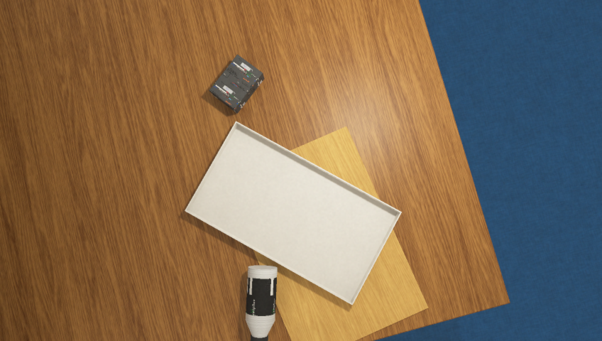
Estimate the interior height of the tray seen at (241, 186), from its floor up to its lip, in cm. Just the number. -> 2
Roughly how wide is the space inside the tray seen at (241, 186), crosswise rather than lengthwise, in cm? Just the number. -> 18
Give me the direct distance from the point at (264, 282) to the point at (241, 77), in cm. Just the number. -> 35
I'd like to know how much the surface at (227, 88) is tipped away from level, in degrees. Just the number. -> 0
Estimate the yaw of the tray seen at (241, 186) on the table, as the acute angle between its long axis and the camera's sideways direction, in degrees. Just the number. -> 29
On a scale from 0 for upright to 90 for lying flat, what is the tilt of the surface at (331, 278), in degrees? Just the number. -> 90
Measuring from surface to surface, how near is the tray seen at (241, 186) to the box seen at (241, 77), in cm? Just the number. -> 2
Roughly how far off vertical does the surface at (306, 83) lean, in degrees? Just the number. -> 90
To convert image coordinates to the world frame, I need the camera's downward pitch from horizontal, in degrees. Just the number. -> 85
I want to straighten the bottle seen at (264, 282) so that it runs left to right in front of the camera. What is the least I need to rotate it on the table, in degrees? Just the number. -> 88
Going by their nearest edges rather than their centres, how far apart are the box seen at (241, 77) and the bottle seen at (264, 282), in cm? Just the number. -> 27
